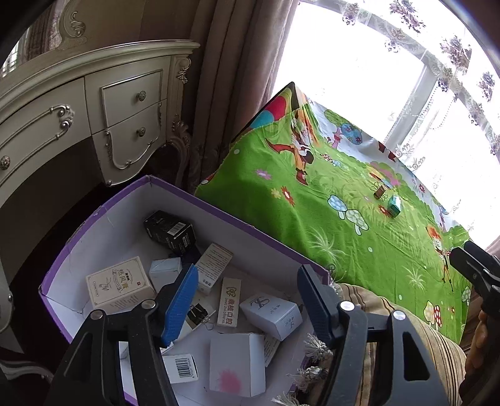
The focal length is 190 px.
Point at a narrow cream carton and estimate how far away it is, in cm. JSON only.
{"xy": [230, 301], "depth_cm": 27.4}
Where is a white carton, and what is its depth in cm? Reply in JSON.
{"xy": [183, 368], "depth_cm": 17.6}
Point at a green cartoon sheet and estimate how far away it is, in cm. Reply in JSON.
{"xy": [281, 219], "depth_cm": 25.9}
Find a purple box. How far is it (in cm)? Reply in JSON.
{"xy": [175, 194], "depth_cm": 26.2}
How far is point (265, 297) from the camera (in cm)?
26.4
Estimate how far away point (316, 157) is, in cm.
43.7
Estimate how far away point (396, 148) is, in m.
0.590
